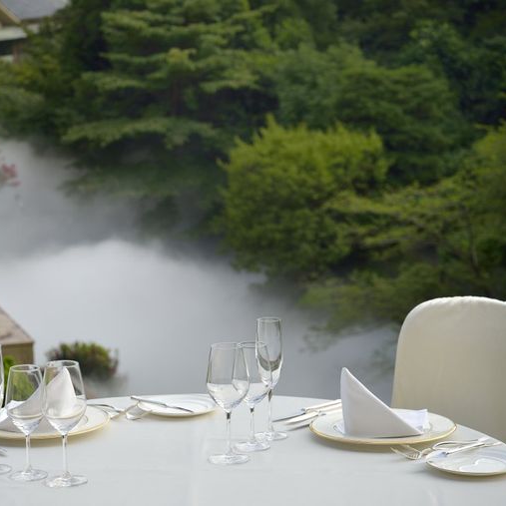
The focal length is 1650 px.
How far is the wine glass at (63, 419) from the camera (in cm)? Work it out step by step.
Opposite edges: (65, 360), (65, 487)
Real size ≈ 21.9 cm
Apparent size = 487 − 360 = 127 px
Depth = focal length × real size / apparent size = 1650 × 21.9 / 127 = 284.5 cm
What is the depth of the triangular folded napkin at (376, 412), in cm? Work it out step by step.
Opposite edges: (340, 379), (429, 426)
Real size ≈ 18.9 cm
Apparent size = √((429 − 340)² + (426 − 379)²) = 101 px
Depth = focal length × real size / apparent size = 1650 × 18.9 / 101 = 308.8 cm
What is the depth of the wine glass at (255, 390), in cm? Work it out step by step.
Opposite edges: (254, 341), (252, 451)
Real size ≈ 20.0 cm
Apparent size = √((254 − 252)² + (451 − 341)²) = 110 px
Depth = focal length × real size / apparent size = 1650 × 20.0 / 110 = 300.0 cm
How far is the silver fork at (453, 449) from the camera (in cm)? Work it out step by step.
Opposite edges: (395, 453), (501, 441)
Real size ≈ 19.5 cm
Apparent size = √((501 − 395)² + (453 − 441)²) = 107 px
Depth = focal length × real size / apparent size = 1650 × 19.5 / 107 = 300.7 cm
